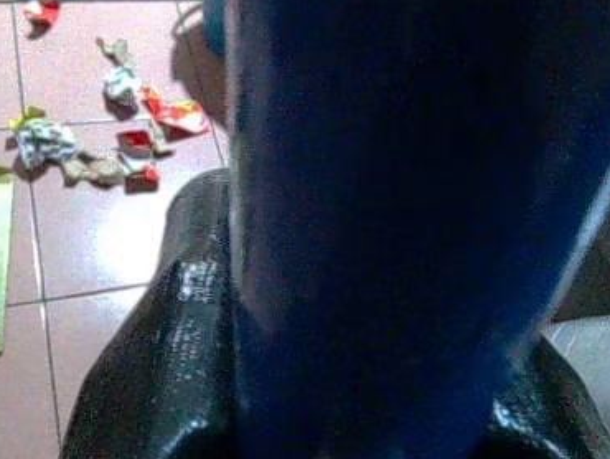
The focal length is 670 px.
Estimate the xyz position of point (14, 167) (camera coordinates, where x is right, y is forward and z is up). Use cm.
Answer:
(-43.4, 96.3, 9.2)

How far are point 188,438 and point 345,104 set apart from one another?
30mm

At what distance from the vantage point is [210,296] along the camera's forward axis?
0.215ft

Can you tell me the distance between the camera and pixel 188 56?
3.856ft

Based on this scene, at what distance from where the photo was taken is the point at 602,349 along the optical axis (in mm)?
333

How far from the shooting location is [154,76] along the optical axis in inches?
44.45

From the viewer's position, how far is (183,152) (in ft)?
3.494

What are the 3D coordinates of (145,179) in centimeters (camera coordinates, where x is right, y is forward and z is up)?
(-24.6, 101.4, 7.8)

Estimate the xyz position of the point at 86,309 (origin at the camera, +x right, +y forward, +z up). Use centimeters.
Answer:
(-29.5, 88.8, -10.7)

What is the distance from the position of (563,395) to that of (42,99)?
3.597ft

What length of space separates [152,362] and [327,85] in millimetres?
30

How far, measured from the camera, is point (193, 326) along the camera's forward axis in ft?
0.205

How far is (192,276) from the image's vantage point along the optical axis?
0.067m

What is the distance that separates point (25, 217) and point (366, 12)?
38.32 inches

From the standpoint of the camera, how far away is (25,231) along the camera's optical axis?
3.015ft

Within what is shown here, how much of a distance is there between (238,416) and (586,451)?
0.031 m

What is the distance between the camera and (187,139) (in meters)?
1.079

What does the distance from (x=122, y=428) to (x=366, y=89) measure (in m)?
0.034
